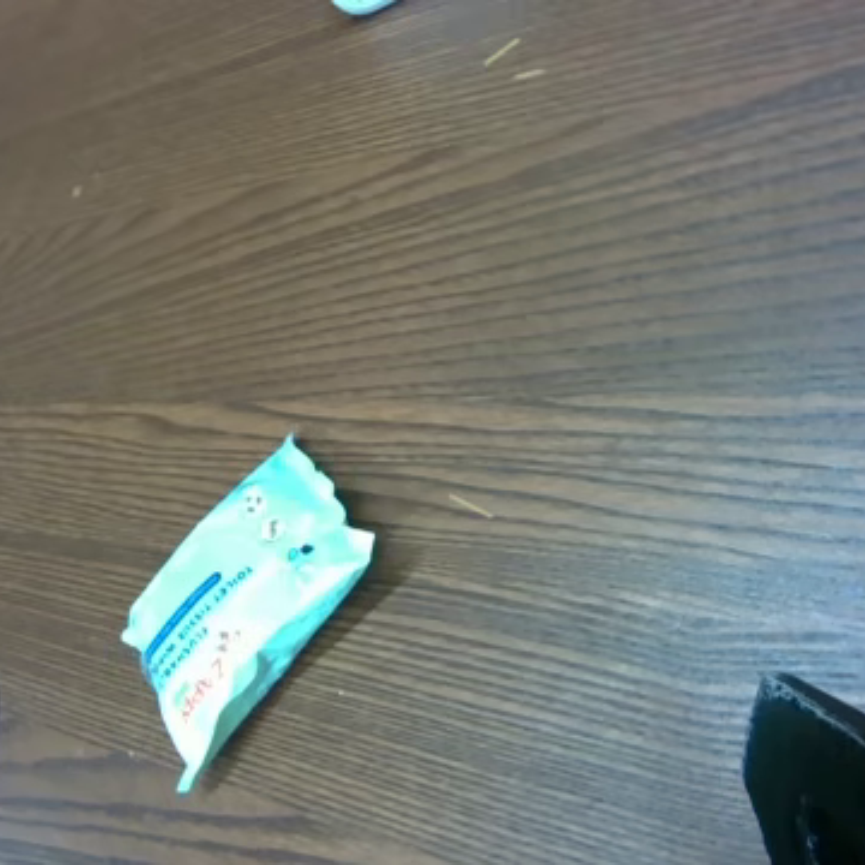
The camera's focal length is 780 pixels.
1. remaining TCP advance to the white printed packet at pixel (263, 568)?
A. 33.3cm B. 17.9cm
B
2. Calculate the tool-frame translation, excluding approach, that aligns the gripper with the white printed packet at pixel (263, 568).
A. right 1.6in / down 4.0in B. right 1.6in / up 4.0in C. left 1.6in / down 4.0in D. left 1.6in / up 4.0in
C
